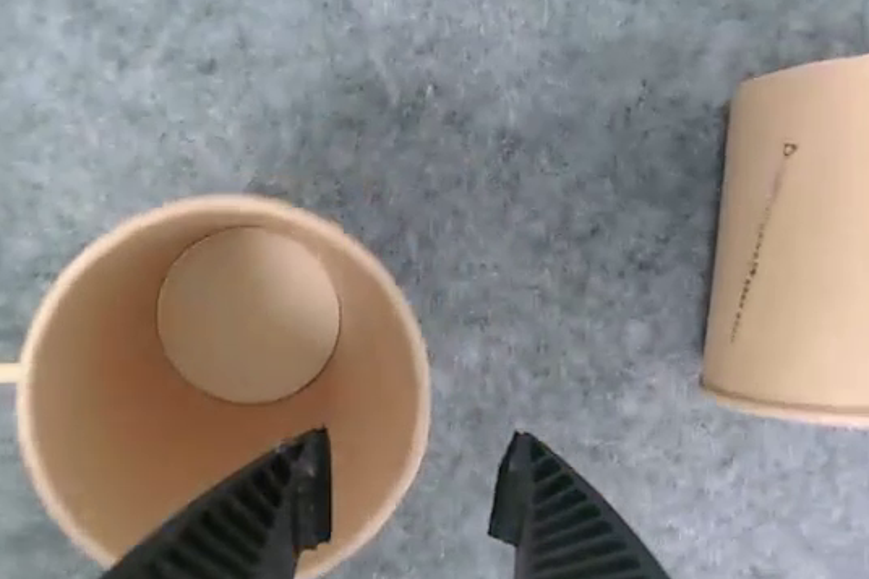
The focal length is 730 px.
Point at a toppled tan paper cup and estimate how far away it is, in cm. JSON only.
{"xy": [796, 338], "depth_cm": 18.7}
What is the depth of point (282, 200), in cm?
21.5
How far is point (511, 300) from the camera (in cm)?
23.0
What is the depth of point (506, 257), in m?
0.227
